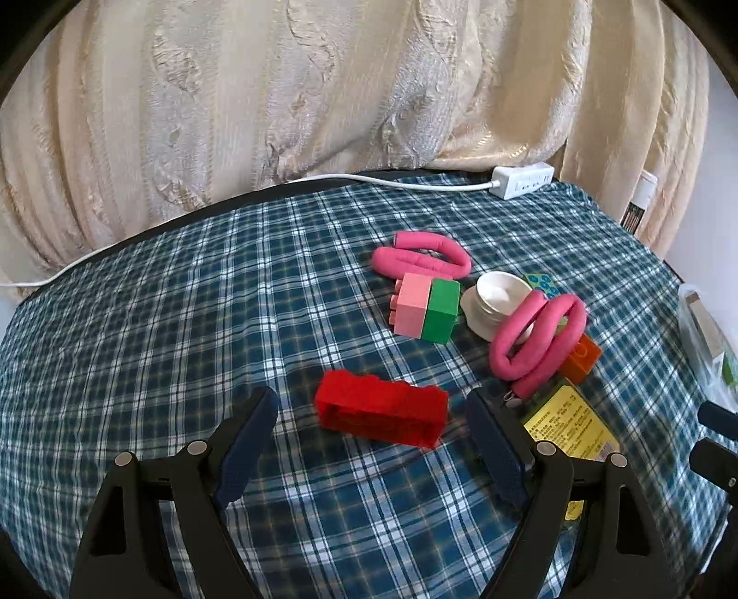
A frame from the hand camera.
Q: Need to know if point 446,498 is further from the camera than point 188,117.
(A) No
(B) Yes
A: A
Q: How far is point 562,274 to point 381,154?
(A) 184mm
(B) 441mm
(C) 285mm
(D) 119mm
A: C
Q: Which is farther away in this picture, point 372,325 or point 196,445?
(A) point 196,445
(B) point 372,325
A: B
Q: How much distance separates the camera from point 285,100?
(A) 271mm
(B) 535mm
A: A
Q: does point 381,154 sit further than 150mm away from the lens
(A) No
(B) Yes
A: B
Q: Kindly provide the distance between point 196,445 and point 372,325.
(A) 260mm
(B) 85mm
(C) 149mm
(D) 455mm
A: C
